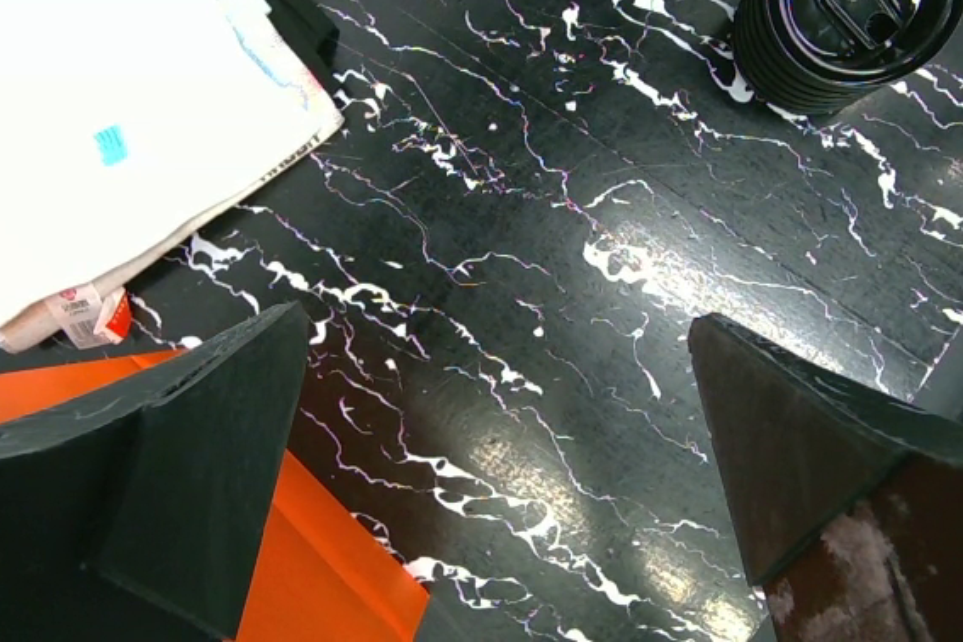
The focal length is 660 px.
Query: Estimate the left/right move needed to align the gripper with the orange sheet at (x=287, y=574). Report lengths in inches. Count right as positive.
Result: -4.0
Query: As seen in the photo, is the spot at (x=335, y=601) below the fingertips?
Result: yes
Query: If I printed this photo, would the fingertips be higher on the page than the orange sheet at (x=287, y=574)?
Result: yes
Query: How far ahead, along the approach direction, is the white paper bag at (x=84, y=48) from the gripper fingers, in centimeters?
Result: 24.6
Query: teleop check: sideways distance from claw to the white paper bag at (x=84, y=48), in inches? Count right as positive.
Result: -9.7
